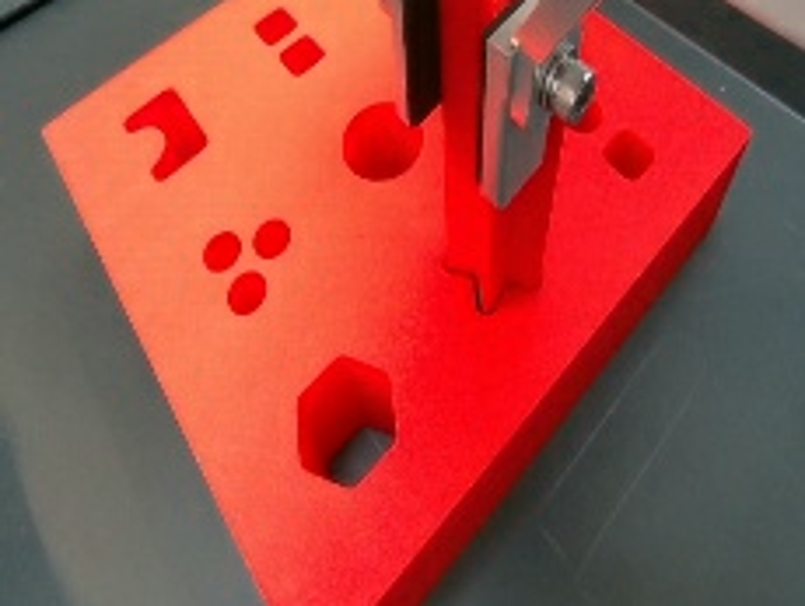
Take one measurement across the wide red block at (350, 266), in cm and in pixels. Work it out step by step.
Real size ≈ 23.4 cm
Edge pixels: (114, 82), (553, 424)
Size in pixels = √((553 − 114)² + (424 − 82)²) = 556 px
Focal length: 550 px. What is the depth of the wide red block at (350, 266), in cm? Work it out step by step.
Depth = focal length × real size / size in pixels = 550 × 23.4 / 556 = 23.1 cm
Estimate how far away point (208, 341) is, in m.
0.197
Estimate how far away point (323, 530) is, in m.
0.166
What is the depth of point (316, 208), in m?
0.221
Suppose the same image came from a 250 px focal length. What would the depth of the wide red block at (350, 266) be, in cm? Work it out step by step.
Depth = focal length × real size / size in pixels = 250 × 23.4 / 556 = 10.5 cm
